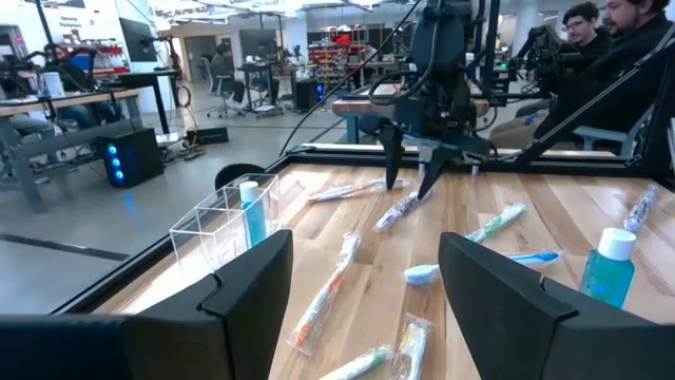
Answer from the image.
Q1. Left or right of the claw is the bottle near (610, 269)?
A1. I'd say right.

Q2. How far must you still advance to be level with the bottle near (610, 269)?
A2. 142 mm from the fingertips.

